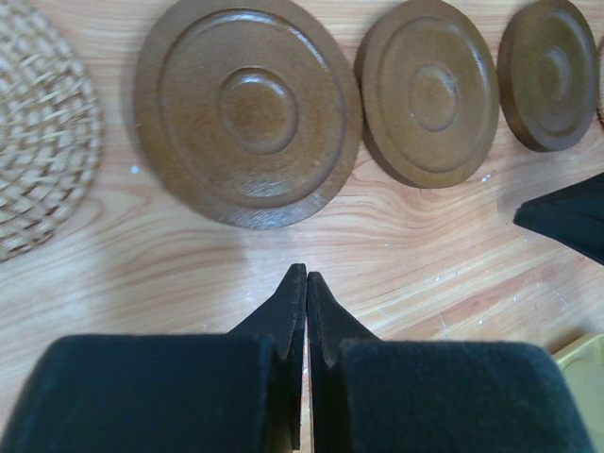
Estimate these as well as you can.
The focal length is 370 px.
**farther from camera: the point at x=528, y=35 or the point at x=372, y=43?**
point at x=528, y=35

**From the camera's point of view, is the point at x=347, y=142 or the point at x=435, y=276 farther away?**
point at x=435, y=276

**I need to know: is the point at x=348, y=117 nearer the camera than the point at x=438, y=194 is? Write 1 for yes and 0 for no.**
1

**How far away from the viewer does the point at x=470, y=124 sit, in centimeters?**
23

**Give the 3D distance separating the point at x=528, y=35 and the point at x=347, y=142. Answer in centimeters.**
17

